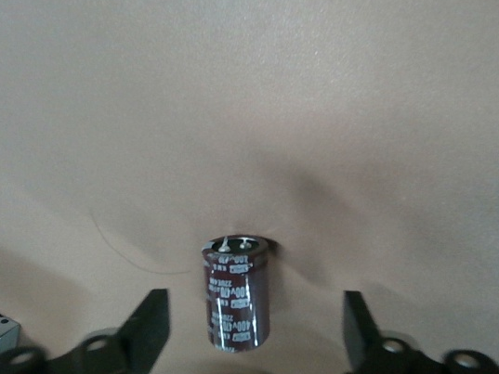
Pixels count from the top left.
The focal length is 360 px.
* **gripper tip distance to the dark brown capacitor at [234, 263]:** 0.029 metres
